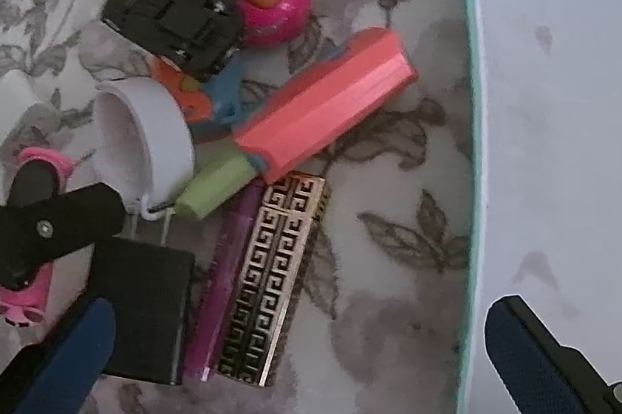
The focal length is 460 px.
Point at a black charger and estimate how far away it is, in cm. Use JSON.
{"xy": [145, 302], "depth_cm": 14.8}
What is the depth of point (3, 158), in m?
0.241
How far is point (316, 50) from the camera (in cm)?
20.0
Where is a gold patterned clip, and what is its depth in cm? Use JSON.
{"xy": [270, 280], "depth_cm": 15.6}
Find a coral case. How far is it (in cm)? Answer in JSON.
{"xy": [326, 102], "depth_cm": 15.4}
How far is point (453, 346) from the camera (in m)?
0.145
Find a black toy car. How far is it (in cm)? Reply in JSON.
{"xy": [171, 18], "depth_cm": 16.8}
